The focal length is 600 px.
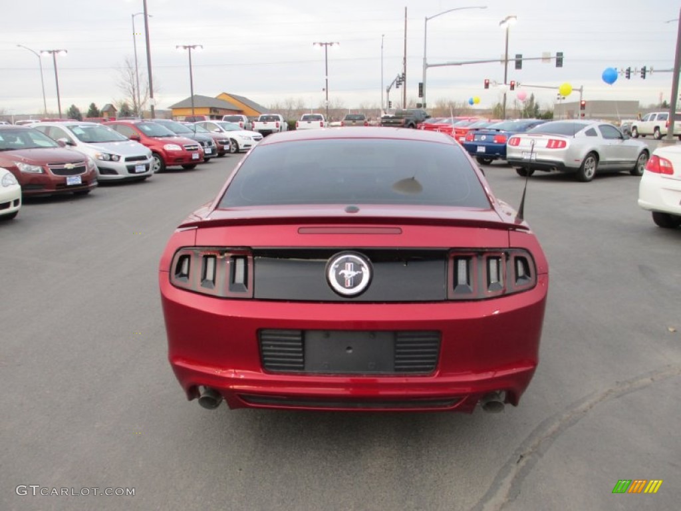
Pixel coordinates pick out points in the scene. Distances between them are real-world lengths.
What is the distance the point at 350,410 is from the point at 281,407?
32 cm

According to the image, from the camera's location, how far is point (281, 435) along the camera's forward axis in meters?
3.28

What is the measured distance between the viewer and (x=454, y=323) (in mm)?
2625

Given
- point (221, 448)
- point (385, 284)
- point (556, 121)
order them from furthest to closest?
point (556, 121) > point (221, 448) > point (385, 284)

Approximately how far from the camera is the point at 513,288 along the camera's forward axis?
9.11ft

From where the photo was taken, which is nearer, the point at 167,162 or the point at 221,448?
the point at 221,448

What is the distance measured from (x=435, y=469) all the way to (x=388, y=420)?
0.56m

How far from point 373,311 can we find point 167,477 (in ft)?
4.21

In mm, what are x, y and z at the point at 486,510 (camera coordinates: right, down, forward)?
(637, 1109, 2611)

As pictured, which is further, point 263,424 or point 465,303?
point 263,424

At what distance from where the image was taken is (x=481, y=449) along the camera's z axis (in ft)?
10.2

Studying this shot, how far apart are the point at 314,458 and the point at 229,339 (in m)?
0.82

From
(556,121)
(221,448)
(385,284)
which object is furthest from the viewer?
(556,121)

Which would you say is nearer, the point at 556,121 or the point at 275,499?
the point at 275,499

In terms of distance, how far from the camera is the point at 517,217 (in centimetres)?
314

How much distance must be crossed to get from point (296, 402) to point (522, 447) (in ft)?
4.13

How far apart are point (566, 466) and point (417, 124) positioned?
38.0 m

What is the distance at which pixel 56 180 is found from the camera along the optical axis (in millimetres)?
12117

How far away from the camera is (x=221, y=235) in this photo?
2.79 meters

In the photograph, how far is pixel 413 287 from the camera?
2.66m

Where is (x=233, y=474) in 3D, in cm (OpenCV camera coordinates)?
(-52, 105, 289)

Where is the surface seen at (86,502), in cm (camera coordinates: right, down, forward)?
(-114, 110, 268)

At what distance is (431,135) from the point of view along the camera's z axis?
14.4 ft
